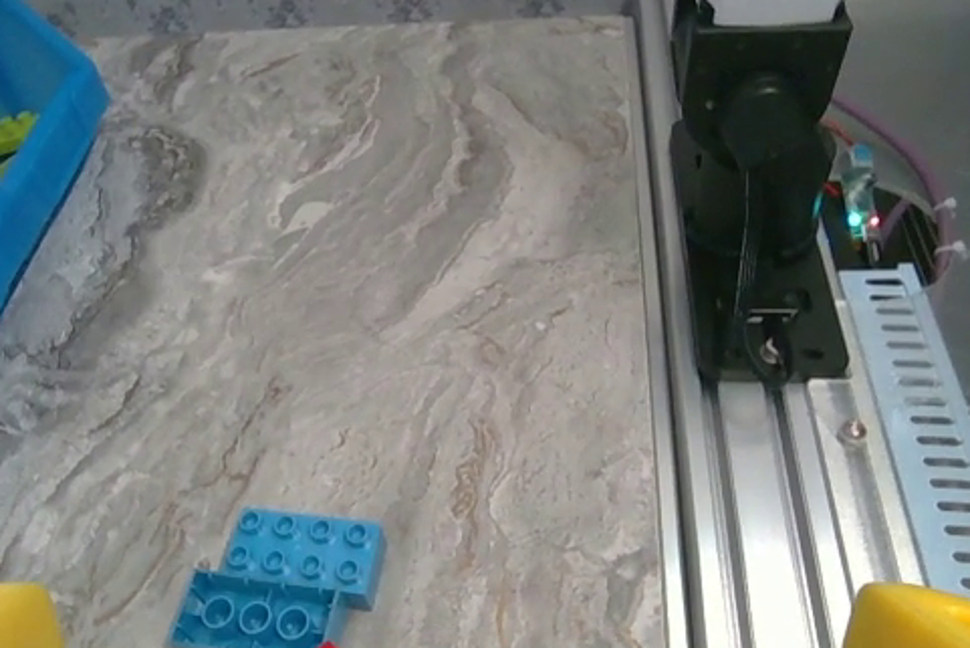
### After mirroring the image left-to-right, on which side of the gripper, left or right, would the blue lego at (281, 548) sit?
right

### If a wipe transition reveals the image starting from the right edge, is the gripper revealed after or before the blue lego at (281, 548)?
before

